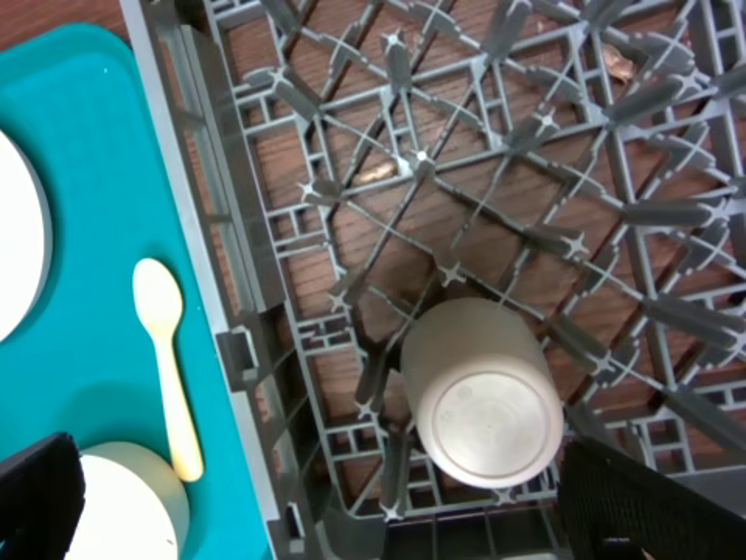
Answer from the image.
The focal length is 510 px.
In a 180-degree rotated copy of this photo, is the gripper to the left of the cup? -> no
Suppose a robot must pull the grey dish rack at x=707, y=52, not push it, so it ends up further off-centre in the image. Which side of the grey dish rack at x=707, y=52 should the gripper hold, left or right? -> right
